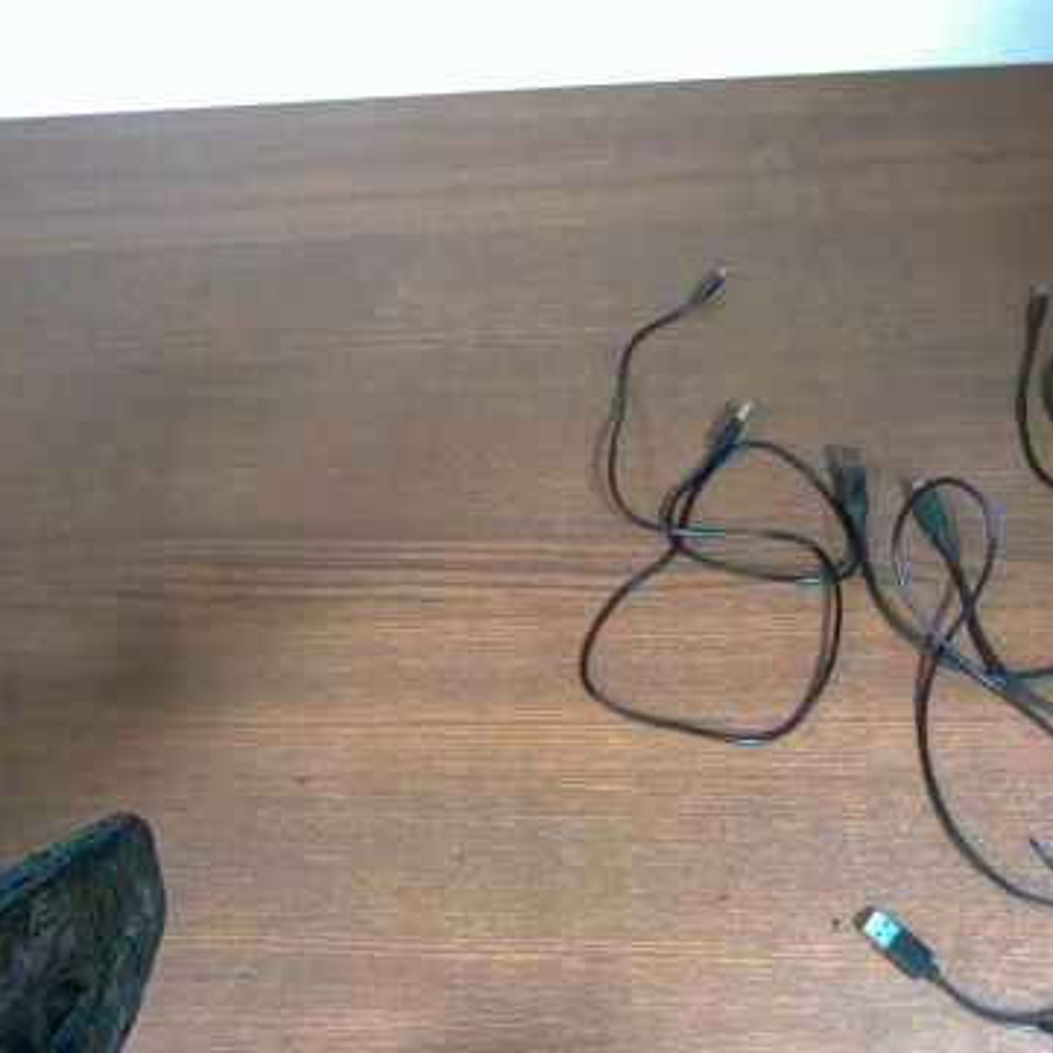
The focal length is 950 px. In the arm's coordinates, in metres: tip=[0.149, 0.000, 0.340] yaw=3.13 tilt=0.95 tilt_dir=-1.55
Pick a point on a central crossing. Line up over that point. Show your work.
Central crossing: at (960, 624)
Spot straight below the gripper: (662, 1022)
Error right in the image: about 0.155 m
Error up in the image: about 0.181 m
Image right, in the arm's axes = (cos(yaw), sin(yaw)) = (cos(3.13), sin(3.13)) = (-1.000, 0.012)
Image up, in the arm's axes = (-sin(yaw), cos(yaw)) = (-0.012, -1.000)
Move = error right * image right + error up * image up = 0.155 * (-1.000, 0.012) + 0.181 * (-0.012, -1.000) = (-0.157, -0.179) m
Goal = tip + move = (0.149, 0.000) + (-0.157, -0.179) = (-0.008, -0.179) m
Distance to move = sqrt((-0.157)^2 + (-0.179)^2) = 0.238 m
Already lined up (within 0.02 m)? 0.238 >= 0.02, so no
